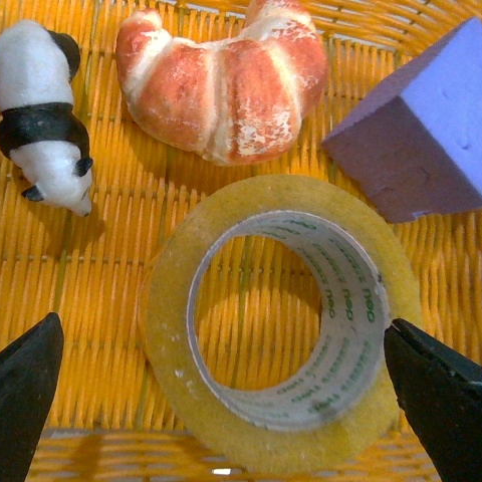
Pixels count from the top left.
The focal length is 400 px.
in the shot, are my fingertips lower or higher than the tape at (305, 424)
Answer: Higher.
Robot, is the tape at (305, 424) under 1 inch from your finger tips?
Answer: Nope.
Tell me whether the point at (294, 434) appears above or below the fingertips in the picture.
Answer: Below.
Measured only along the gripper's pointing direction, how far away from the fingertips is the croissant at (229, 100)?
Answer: Approx. 4 inches.
